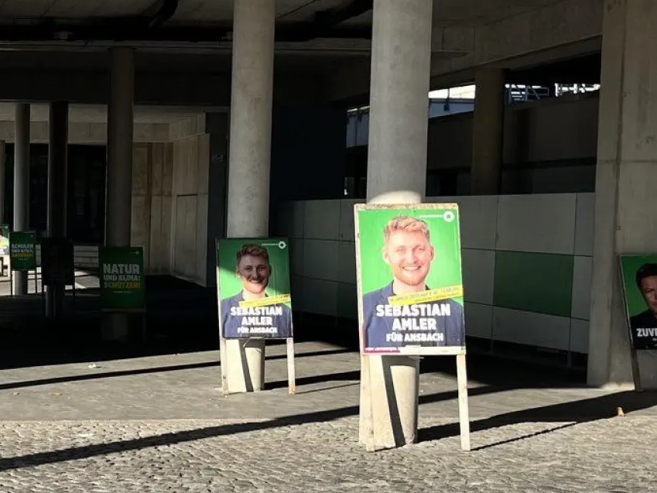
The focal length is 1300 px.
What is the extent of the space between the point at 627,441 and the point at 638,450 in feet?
1.39

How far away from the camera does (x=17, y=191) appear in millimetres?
30549

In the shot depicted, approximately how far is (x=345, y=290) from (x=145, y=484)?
493 inches

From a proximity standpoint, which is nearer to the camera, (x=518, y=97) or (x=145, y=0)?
(x=145, y=0)

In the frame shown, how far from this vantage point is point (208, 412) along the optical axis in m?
10.7

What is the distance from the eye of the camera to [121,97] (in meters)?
18.1

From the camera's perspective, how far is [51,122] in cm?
2555

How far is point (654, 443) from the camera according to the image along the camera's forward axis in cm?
974

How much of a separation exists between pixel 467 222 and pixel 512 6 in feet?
9.10

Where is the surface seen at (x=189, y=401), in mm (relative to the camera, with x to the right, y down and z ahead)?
(-1215, 1361, 11363)

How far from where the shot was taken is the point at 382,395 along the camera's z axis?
918 cm

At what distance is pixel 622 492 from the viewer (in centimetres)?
784

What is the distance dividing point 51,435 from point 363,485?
265cm

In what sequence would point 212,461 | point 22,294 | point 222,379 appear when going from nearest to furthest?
point 212,461 → point 222,379 → point 22,294

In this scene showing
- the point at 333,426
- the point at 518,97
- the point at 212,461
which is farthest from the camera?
the point at 518,97

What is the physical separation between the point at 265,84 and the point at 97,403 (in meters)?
3.56

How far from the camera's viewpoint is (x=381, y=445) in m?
9.15

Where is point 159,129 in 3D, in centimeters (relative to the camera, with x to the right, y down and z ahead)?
(-465, -321, 3560)

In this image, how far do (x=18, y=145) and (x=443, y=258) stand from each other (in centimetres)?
2178

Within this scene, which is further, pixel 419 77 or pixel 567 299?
pixel 567 299

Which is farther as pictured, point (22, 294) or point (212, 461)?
point (22, 294)

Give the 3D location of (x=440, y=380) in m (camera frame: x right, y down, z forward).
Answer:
(1.14, 1.37, 13.39)

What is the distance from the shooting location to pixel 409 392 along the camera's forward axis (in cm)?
939
